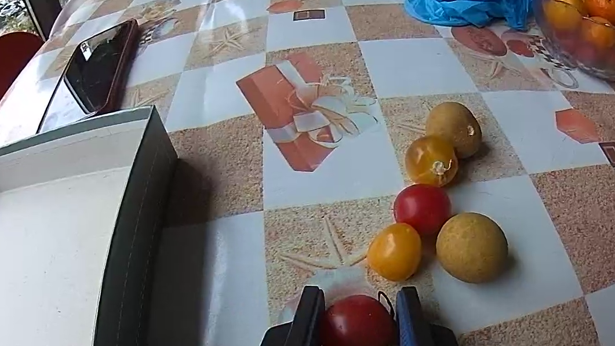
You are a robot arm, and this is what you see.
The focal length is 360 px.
(1) If the worktop at (496,112) is the reference, is the small red fruit at (358,327) closer to the camera or farther away?
A) farther
B) closer
Solution: B
(2) At a 9 millimeters opening, is the yellow fruit at (395,251) too wide for the gripper fingers?
A) No
B) Yes
Solution: B
(3) In relation to the small red fruit at (358,327), is the worktop at (496,112) right or left in the image?
A) right
B) left
Solution: A
(4) In the picture, is the worktop at (496,112) further left or further right than the yellow fruit at (395,251)?
A) right
B) left
Solution: A
(5) does moving the worktop at (496,112) to the yellow fruit at (395,251) mean bringing it closer to the camera or farther from the camera?
A) farther
B) closer
Solution: B
(6) Quick one: in the image, is the worktop at (496,112) down or up from the small red fruit at (358,327)?
A) up
B) down
Solution: A
(7) Using the worktop at (496,112) as the origin, is the yellow fruit at (395,251) up or down along the image's vertical axis?
A) down
B) up
Solution: A
